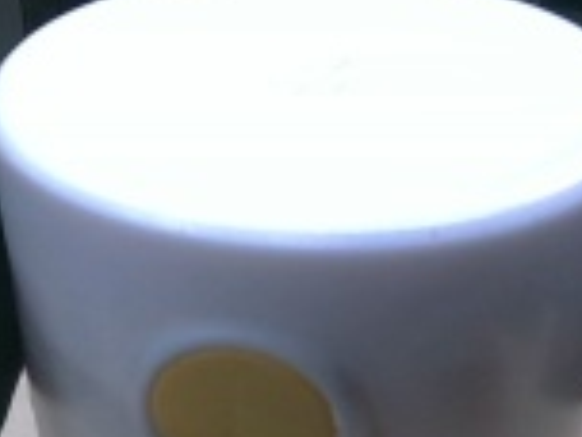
Measured from the camera, the spot at <553, 239> is 6.5 cm away.
From where the picture was taken, the spot at <315, 178> is about 6.3 cm away.
The range from the camera to the spot at <557, 293> is 6.8 cm.
